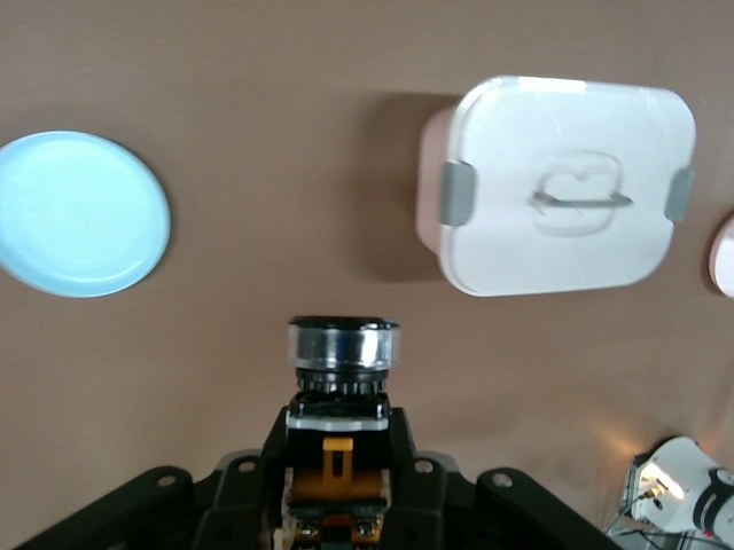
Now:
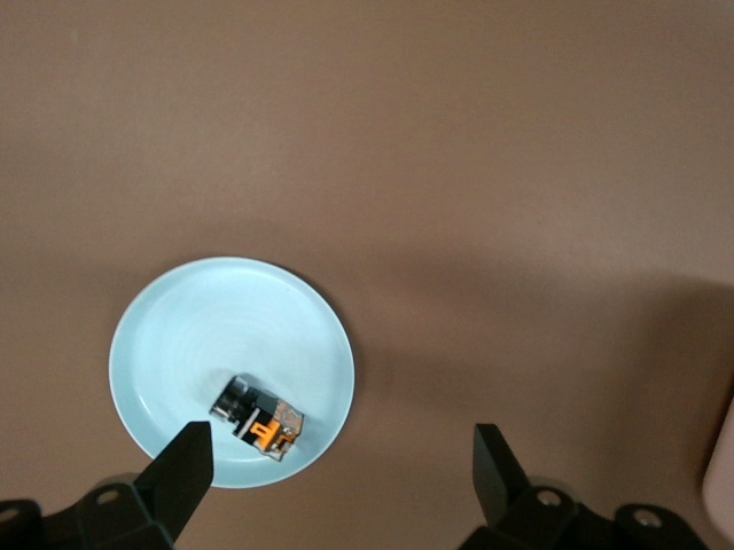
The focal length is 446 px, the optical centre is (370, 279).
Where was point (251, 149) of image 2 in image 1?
[28, 47]
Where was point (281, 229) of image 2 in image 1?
[76, 107]
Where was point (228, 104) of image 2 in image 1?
out of view
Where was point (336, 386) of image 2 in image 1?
[155, 211]
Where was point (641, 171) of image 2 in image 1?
[321, 19]
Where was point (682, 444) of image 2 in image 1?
[401, 203]
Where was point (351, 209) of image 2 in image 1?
[123, 82]
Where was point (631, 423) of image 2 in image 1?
[365, 196]
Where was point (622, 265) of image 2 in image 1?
[327, 89]
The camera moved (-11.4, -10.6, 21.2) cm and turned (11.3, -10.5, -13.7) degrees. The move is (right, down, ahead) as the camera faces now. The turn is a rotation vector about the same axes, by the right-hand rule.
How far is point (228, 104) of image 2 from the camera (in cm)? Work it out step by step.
In image 1: out of view, so can't triangulate
Depth ≈ 32.7 cm
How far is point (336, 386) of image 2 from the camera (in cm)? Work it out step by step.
In image 1: (155, 211)
Lens distortion: small
With the camera's turn undone = (155, 211) rotated by (-11.3, 10.5, 13.7) degrees = (261, 265)
Shift in y = 265 - 386 = -121 px
Pixels from centre = 265 - 279 = -14 px
Depth = (focal length * move down - pixels from centre * move ahead) / shift = (446 * (-10.6) - (-14) * 21.2) / (-121) = (-4727.6 - (-296.8)) / (-121) = -4430.8 / (-121) = 36.6 cm
